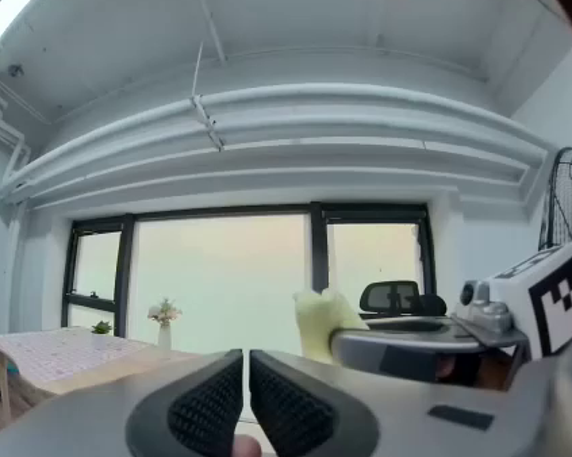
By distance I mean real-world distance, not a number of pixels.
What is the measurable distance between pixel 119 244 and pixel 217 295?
1114 millimetres

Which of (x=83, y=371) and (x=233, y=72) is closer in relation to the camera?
(x=83, y=371)

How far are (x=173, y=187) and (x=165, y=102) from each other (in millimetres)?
647

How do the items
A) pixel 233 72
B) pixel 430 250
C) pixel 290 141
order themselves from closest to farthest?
pixel 233 72
pixel 290 141
pixel 430 250

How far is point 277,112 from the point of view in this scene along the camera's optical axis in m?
1.022

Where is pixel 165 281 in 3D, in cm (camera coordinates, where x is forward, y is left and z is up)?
(152.0, 102.5, -45.2)

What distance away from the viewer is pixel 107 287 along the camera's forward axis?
1530 mm

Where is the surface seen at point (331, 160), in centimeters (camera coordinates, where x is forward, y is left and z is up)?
(136.4, -31.1, 45.4)

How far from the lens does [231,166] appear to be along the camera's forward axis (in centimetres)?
138.8

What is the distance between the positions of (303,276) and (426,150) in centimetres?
123.8

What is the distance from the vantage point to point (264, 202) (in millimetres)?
1552

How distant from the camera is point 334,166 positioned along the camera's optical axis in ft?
4.439

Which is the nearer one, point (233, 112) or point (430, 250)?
point (233, 112)

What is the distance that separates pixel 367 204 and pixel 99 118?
2013mm

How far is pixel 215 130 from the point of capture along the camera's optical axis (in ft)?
3.560

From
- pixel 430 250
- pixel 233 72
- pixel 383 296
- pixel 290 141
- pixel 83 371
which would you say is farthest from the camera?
pixel 430 250

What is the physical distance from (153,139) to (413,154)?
5.634ft

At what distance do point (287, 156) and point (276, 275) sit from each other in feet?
2.803

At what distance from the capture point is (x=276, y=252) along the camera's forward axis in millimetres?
1556

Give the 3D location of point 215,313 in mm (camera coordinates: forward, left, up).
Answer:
(1430, 531, -655)

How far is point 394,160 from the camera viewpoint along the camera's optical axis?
134.0cm

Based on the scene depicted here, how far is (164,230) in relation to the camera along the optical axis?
1.653 metres

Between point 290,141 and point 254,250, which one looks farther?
point 254,250
